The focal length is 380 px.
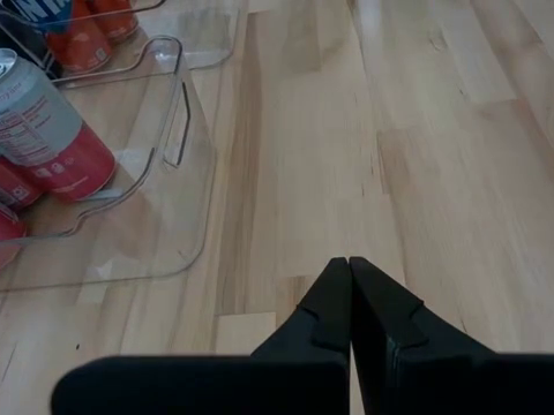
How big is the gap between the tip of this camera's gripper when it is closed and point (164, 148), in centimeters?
17.5

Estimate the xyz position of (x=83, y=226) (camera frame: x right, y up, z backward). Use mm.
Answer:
(-173, -17, -351)

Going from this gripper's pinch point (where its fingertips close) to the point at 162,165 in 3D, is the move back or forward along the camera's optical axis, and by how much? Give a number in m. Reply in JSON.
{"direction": "forward", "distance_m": 0.129}

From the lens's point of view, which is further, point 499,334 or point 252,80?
point 252,80

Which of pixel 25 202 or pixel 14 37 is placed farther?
pixel 14 37

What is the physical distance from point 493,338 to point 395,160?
160mm

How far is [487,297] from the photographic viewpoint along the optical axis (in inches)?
9.27

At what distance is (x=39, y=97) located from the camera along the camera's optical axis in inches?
11.81

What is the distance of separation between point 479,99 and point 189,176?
28.3 cm

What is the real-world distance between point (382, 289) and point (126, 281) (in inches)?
10.68

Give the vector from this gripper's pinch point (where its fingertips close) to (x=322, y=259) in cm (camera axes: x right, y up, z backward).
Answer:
(1.5, -1.9, -17.1)

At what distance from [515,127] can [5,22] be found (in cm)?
53.4

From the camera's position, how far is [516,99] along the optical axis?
0.328 metres

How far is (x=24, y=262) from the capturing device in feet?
1.120

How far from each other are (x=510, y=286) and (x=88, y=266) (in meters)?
0.325

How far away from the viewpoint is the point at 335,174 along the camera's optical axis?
0.324 metres

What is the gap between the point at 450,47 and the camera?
1.276ft

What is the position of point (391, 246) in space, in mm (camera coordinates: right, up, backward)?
(86, -29, -273)

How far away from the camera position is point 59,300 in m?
0.310

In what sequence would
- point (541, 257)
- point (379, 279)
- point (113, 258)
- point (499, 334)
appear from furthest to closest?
1. point (113, 258)
2. point (541, 257)
3. point (499, 334)
4. point (379, 279)

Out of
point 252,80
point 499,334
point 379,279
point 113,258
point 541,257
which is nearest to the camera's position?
point 379,279

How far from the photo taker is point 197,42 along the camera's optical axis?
49.7 centimetres

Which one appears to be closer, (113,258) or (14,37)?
(113,258)

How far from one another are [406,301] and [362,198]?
0.773 feet

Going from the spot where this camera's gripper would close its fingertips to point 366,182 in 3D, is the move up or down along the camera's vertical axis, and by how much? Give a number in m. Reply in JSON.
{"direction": "up", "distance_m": 0.041}

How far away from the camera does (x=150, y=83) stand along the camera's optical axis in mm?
464

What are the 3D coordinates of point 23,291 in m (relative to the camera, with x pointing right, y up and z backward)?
(-0.208, -0.069, -0.323)
